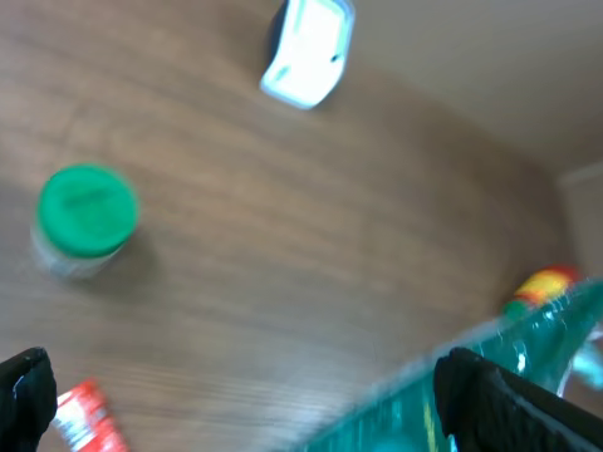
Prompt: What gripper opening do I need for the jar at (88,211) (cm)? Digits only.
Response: 6.2

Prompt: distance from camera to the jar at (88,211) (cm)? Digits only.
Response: 28.0

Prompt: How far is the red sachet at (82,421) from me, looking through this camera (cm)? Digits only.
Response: 30.6

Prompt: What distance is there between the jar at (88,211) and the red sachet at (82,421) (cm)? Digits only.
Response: 16.0

